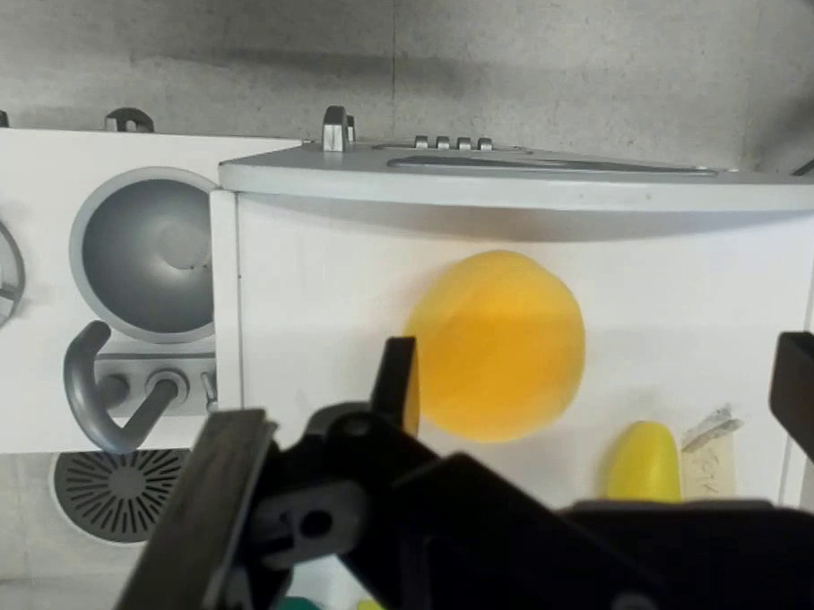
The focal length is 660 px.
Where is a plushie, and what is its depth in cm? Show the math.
Pixel: (494, 350)
Endpoints: (479, 253), (517, 439)
Size in pixels = sqrt((517 - 479)^2 + (439 - 253)^2) = 190 px
Physical size ≈ 6.6 cm
Distance from the camera = focal length * physical size / size in pixels = 660 * 6.6 / 190 = 22.9 cm
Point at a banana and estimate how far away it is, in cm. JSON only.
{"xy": [643, 463], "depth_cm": 27.4}
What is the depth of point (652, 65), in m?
1.077
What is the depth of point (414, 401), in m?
0.141
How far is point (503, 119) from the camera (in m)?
1.056
